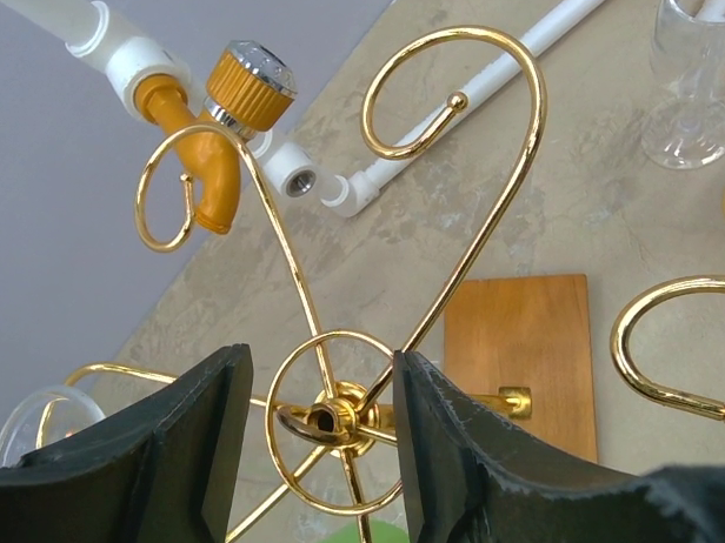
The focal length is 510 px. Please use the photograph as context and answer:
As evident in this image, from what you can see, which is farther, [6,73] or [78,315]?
[78,315]

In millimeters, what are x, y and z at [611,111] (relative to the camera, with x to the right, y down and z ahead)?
(223, -144, 460)

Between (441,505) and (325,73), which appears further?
(325,73)

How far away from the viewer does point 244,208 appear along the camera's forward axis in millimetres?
621

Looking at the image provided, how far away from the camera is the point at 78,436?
8.2 centimetres

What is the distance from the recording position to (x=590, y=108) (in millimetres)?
468

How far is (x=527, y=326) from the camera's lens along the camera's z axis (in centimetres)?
43.2

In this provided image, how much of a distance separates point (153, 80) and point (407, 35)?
0.38 metres

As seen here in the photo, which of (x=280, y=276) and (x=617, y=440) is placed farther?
(x=280, y=276)

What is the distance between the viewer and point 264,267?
58.8cm

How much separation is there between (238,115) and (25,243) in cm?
38.3

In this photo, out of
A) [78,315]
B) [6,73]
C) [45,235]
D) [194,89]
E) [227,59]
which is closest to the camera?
[227,59]

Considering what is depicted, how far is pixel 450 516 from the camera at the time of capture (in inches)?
3.01

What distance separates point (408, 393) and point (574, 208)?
390mm

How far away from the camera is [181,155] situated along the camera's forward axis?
25.4 centimetres

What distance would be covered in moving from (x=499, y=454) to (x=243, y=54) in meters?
0.21

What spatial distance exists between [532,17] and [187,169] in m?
0.42

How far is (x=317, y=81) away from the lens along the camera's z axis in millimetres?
600

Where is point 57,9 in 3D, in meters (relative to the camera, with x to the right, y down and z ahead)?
(-0.156, -0.133, 0.250)

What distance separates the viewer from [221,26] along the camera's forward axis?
0.48 meters

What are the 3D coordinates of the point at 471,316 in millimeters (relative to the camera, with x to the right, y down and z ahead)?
(96, 40, 453)

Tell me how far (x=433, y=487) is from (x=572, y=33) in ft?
1.70

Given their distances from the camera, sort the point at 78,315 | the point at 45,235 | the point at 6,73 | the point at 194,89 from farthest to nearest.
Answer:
the point at 78,315
the point at 45,235
the point at 6,73
the point at 194,89
